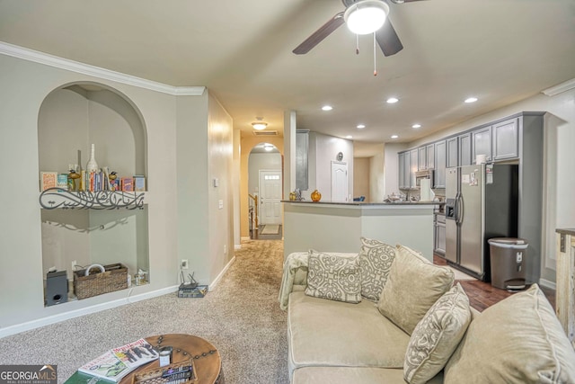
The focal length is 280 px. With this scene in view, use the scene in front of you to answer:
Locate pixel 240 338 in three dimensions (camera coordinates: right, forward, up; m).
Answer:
(-0.41, 2.39, -1.26)

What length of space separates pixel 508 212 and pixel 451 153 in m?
1.63

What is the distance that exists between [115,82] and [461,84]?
404 centimetres

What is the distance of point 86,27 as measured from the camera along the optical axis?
2211 millimetres

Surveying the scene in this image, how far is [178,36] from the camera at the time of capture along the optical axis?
233 centimetres

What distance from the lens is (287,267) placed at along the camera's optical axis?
2348 millimetres

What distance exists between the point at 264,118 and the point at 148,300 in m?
3.36

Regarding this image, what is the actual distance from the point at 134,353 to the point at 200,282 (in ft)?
6.94

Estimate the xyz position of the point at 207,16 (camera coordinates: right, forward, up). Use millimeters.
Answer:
(-592, 2064, 1305)

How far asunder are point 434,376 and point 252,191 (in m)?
8.47

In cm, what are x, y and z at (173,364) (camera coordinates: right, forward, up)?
(-57, 139, -86)

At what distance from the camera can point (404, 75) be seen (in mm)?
3127

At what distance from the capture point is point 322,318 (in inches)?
69.4

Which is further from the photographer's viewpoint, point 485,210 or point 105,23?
point 485,210

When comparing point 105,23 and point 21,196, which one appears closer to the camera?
point 105,23

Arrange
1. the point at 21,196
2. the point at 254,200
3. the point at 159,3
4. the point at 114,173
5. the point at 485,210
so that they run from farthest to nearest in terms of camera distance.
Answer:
the point at 254,200, the point at 485,210, the point at 114,173, the point at 21,196, the point at 159,3

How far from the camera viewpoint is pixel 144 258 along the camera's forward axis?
11.5ft

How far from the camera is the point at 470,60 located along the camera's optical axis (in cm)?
275

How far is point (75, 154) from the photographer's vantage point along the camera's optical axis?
330 cm

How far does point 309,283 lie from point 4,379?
6.62 feet

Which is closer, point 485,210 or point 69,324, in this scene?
point 69,324

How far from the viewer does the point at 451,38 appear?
235cm

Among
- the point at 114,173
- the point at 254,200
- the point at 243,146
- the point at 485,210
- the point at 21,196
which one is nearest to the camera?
the point at 21,196
